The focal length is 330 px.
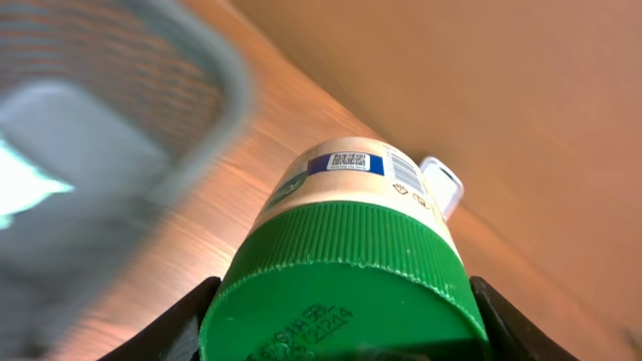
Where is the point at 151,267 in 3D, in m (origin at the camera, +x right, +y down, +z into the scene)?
(-0.245, 0.123, 0.465)

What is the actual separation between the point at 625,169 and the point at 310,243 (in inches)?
27.04

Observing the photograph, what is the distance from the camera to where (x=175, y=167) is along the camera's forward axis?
485mm

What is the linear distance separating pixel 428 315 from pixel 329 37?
2.008 feet

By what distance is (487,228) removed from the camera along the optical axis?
810 millimetres

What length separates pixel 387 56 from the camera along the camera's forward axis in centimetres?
57.7

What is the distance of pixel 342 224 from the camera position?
71mm

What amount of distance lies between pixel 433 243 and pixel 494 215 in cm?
80.7

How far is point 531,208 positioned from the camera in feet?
2.31

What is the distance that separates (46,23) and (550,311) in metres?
1.19

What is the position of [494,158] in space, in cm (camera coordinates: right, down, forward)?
(34.1, -4.5, 64.4)

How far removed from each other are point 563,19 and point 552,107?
142 millimetres

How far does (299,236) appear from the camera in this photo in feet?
0.23

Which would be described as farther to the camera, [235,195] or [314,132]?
[314,132]

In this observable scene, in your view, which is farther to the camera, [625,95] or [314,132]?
[314,132]

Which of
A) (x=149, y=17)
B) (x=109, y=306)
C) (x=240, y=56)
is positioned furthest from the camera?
(x=240, y=56)

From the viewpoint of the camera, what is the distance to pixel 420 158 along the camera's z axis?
0.74 meters

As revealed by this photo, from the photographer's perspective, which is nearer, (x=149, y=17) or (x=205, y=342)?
(x=205, y=342)

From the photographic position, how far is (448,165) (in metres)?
0.72

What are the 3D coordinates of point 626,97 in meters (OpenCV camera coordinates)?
(0.423, -0.117, 0.449)

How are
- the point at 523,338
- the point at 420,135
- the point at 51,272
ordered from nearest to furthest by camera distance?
the point at 523,338 → the point at 51,272 → the point at 420,135

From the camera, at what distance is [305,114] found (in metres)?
0.66

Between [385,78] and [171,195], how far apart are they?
0.43m
